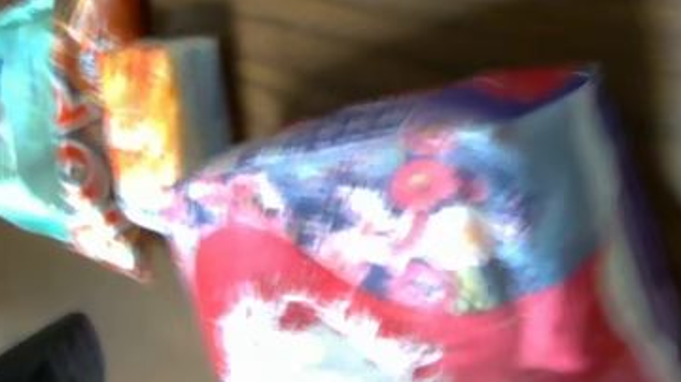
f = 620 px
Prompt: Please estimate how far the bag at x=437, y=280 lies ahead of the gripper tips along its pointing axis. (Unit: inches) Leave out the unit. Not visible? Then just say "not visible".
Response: 1.1

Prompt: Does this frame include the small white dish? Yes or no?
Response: No.

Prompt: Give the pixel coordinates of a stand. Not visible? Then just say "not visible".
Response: not visible

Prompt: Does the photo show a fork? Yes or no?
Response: No.

